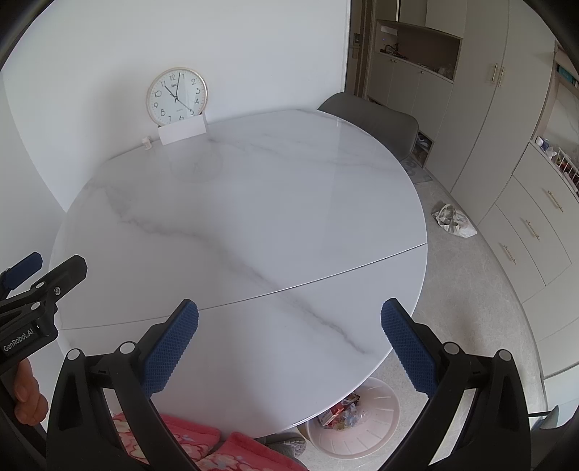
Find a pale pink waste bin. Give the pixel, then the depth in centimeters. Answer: (356,422), 52.4 cm
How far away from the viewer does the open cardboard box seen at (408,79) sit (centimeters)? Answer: not in view
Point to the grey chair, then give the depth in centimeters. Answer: (373,118), 77.6 cm
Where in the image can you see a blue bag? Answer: blue bag not visible
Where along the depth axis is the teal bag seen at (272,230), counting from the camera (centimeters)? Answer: can't see any teal bag
